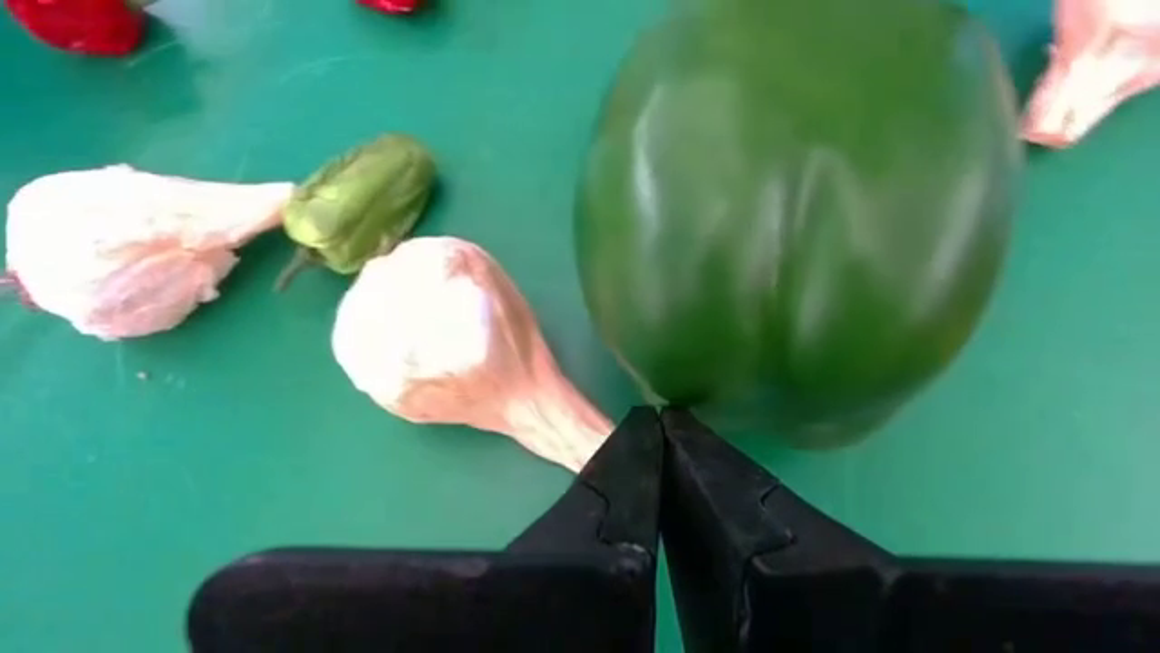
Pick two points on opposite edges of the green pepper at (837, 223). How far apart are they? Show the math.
Physical span ≈ 7.4 cm
Edge pixels: (575, 223), (1010, 223)
Span in the image = 1010 - 575 = 435 px
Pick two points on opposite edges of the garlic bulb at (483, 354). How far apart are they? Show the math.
Physical span ≈ 3.4 cm
Edge pixels: (417, 421), (530, 308)
Span in the image = √((530 - 417)² + (421 - 308)²) = 160 px
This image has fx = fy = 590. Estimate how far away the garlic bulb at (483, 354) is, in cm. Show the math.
Distance from the camera = focal length × physical span / span in the image = 590 × 3.4 / 160 = 12.5 cm
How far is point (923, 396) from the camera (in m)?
0.145
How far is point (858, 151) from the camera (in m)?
0.088
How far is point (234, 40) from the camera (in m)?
0.187
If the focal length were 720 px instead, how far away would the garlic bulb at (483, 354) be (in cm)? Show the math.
Distance from the camera = focal length × physical span / span in the image = 720 × 3.4 / 160 = 15.3 cm
